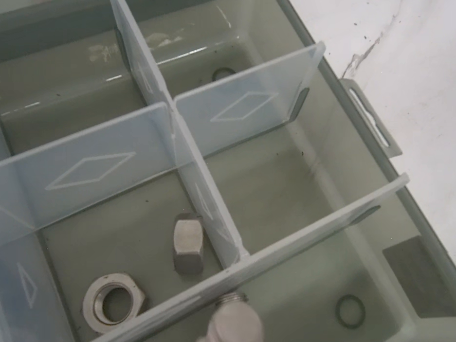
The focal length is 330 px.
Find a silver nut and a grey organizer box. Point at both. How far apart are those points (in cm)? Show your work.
Silver nut: at (187, 227), depth ≈ 14.2 cm
Grey organizer box: at (67, 176), depth ≈ 13.0 cm
Difference across the image ≈ 4.9 cm
Depth difference = 14.2 - 13.0 = 1.2 cm
Distance = √(difference across the image² + depth difference²) = √(4.9² + 1.2²) = 5.0 cm
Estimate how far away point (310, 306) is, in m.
0.164
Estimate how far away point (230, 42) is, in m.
0.200
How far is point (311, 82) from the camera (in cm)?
16.1
